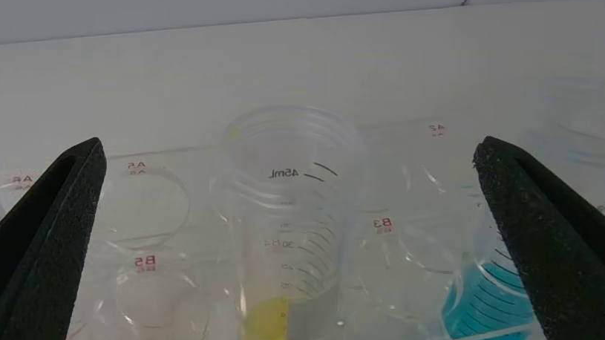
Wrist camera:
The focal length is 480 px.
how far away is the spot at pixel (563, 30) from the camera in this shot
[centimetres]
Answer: 50.8 centimeters
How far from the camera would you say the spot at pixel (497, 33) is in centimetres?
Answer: 49.9 centimeters
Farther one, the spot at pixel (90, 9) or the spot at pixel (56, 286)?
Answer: The spot at pixel (90, 9)
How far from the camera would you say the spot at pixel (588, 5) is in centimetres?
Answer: 54.3 centimeters
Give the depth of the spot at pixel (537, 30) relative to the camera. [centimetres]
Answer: 50.9 centimeters
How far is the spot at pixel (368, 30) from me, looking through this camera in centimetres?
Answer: 48.8 centimeters
